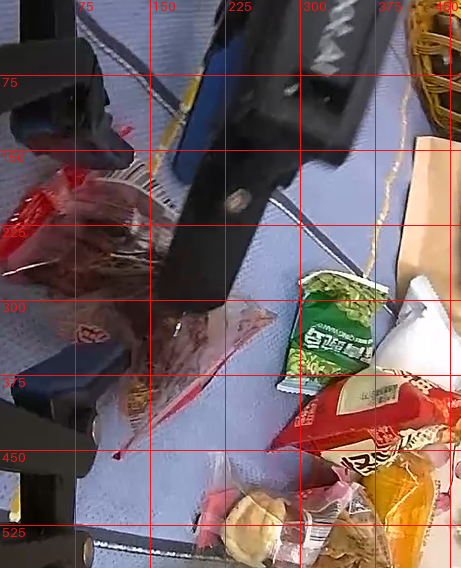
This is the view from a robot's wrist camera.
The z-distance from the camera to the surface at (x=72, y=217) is 15.7 cm.
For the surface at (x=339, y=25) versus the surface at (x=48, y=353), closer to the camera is the surface at (x=339, y=25).
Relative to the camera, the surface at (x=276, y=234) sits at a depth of 26.3 cm.
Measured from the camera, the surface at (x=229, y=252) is 12.5 cm away.
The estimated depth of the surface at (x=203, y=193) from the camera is 12.0 cm.
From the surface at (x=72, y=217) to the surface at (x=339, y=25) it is 10.1 cm.
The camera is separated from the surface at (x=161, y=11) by 20.9 cm.
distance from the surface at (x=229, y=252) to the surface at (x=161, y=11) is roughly 13.7 cm
